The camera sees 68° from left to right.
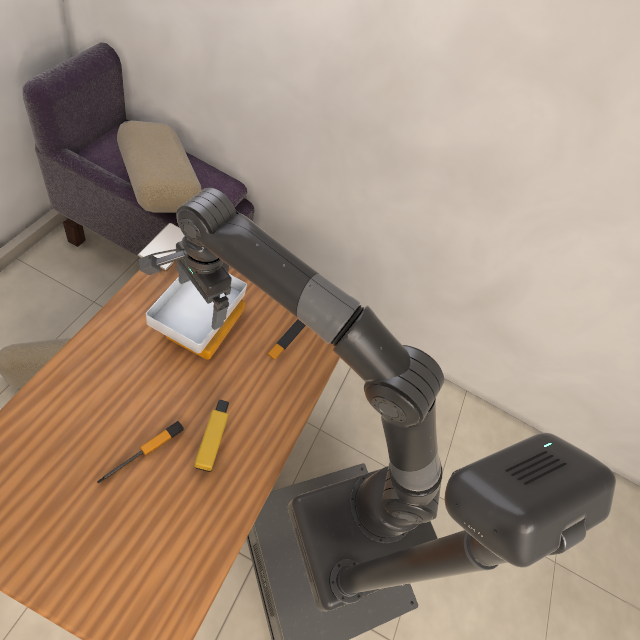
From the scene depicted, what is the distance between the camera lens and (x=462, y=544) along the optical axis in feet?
2.030

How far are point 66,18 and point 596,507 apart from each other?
232.8 cm

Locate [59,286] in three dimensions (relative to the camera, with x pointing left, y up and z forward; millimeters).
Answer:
(1208, 155, 2187)

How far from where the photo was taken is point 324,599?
3.485 ft

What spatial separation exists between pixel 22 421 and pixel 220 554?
59.5cm

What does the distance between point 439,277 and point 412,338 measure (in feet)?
1.485

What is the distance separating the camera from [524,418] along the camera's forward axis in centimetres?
243.7

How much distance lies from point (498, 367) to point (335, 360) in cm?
108.7

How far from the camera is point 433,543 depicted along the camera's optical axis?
2.304ft

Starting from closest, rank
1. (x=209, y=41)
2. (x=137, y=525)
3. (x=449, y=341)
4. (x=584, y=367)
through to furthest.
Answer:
(x=137, y=525) < (x=209, y=41) < (x=584, y=367) < (x=449, y=341)

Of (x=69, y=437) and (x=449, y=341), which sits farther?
(x=449, y=341)

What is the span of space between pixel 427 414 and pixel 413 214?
4.056 ft

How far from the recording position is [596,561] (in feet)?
7.067

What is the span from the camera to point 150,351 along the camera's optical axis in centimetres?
136.7

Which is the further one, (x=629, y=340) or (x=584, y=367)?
(x=584, y=367)

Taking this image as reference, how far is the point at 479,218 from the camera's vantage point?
171.8 centimetres

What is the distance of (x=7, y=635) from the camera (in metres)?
1.504

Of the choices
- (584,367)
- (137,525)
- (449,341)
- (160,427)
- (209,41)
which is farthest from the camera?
(449,341)

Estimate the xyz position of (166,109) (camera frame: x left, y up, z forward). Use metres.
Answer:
(0.641, 0.880, 1.971)

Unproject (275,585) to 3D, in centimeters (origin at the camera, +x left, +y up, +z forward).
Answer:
(14.2, -84.8, 150.6)

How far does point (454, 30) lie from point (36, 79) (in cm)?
141.1

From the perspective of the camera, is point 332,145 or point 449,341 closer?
point 332,145

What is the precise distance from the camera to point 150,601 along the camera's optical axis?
3.461 ft
